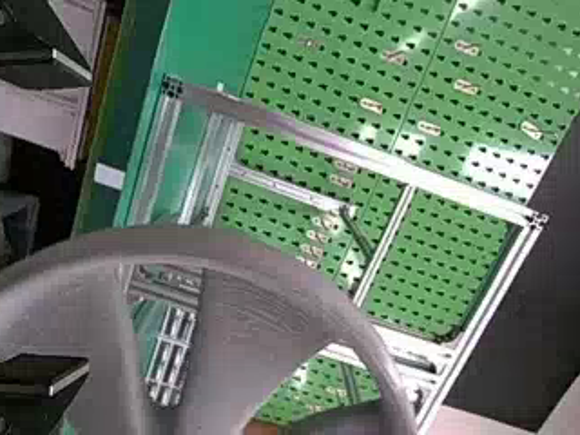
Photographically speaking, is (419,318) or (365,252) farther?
(419,318)

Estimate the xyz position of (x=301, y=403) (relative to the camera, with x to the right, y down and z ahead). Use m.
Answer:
(0.044, 0.717, 1.503)

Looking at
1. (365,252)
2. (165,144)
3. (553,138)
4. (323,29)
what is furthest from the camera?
(553,138)

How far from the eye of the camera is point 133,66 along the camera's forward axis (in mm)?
354

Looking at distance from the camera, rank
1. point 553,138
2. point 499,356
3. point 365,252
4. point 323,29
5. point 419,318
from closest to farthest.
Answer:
point 365,252, point 323,29, point 553,138, point 419,318, point 499,356

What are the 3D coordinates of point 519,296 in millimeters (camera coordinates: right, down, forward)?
(853, 294, 1486)

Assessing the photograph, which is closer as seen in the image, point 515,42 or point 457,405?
point 515,42

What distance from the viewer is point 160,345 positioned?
1.23 metres

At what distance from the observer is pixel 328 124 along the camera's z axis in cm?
123.1

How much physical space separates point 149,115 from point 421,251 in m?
1.16

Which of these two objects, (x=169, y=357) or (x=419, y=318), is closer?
(x=169, y=357)

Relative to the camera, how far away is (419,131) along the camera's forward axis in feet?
4.09

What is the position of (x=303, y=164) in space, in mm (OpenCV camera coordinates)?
(42, -171, 1260)

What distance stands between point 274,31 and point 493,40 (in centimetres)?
65.3

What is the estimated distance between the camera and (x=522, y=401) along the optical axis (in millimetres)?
1633

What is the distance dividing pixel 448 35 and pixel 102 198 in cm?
115.5

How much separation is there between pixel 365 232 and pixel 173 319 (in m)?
0.69

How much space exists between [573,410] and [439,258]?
0.97m

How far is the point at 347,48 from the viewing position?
3.852 feet

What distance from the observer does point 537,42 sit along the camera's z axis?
1193mm

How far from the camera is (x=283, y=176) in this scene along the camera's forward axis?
1266 mm

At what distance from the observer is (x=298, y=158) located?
49.39 inches

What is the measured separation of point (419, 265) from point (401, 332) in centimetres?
91.9
